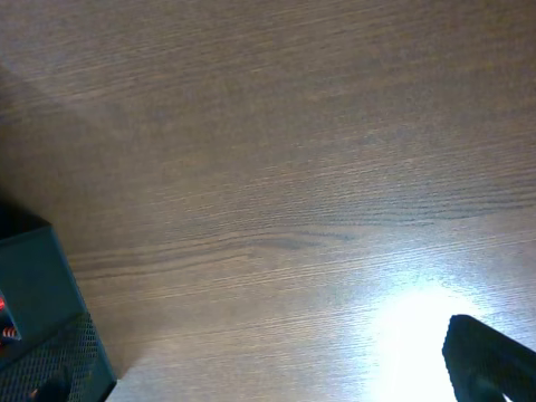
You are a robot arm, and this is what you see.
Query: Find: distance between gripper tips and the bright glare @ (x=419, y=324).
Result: approx. 12.5 inches
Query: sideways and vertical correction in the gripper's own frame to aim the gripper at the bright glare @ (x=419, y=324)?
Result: right by 5.9 inches, then down by 7.6 inches
